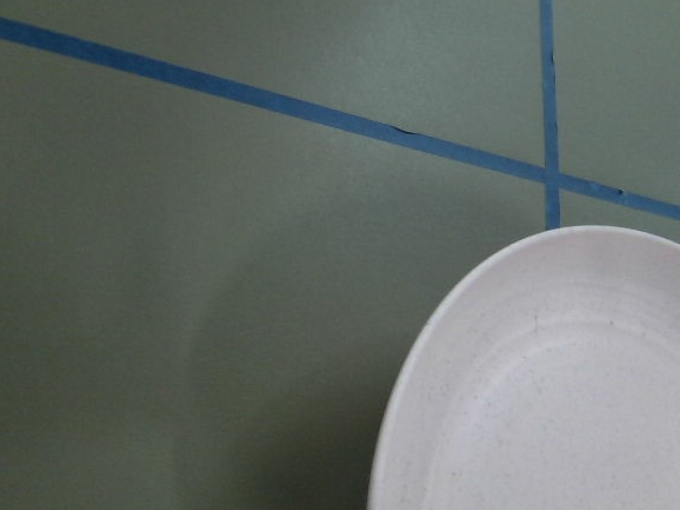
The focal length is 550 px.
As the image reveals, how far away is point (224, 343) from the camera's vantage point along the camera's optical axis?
0.232 metres

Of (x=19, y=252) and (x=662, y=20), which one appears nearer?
(x=19, y=252)

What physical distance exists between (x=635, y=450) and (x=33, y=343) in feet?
0.803

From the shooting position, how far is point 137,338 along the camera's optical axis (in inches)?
8.69

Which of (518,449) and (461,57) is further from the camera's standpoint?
(461,57)

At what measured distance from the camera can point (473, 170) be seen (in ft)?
0.984

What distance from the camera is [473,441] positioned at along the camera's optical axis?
0.203 m

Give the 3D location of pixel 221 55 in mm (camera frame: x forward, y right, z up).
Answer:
(263, -57, 96)

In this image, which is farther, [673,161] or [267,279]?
[673,161]

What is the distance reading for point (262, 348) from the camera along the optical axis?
0.238 meters

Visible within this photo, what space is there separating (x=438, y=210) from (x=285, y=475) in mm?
149

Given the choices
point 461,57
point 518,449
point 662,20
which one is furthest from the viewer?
point 662,20

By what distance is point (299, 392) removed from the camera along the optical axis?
0.783 ft

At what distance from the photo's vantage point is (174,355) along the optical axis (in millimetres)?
224

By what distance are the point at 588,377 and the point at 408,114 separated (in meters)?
0.156

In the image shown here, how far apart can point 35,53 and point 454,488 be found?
0.244 metres

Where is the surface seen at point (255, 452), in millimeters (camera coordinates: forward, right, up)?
(227, -35, -82)

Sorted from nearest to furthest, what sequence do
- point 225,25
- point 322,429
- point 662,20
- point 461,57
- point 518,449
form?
point 518,449, point 322,429, point 225,25, point 461,57, point 662,20

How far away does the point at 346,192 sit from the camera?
269 millimetres

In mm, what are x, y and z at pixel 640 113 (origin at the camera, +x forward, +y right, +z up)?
(357, 195, 92)

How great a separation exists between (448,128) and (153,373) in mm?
196

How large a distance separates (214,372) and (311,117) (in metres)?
0.131

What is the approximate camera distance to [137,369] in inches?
8.59
